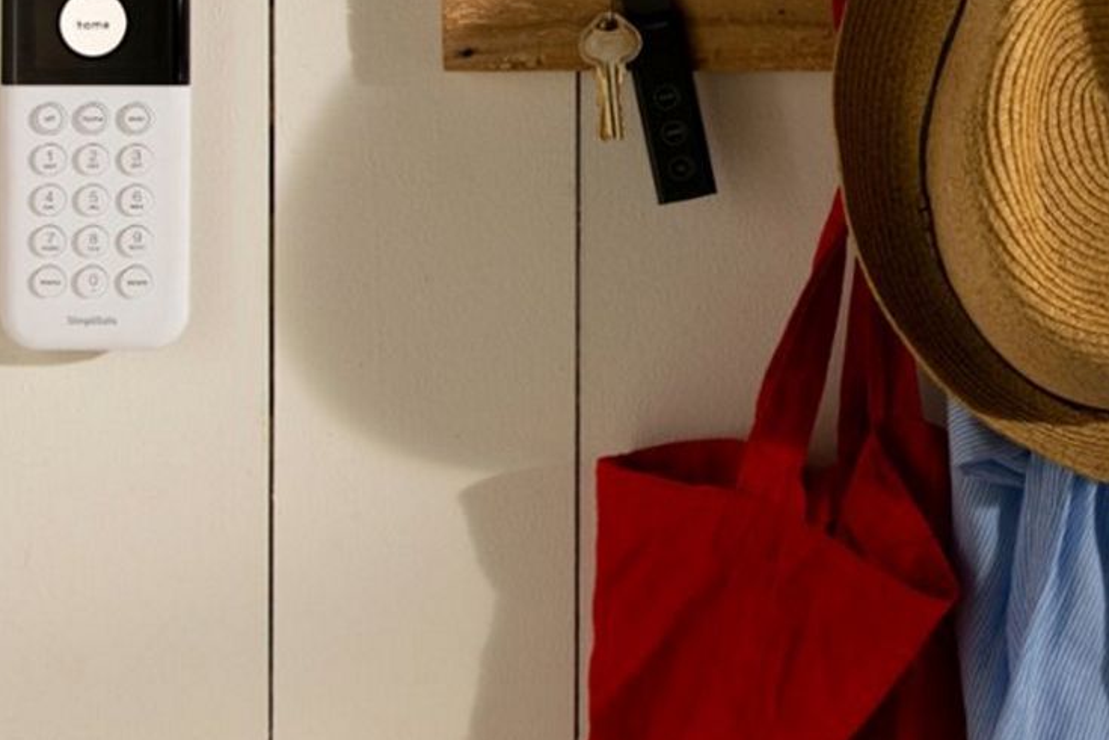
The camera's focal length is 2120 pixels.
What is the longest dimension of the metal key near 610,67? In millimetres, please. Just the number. 56
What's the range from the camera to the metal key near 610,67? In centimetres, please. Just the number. 91.0
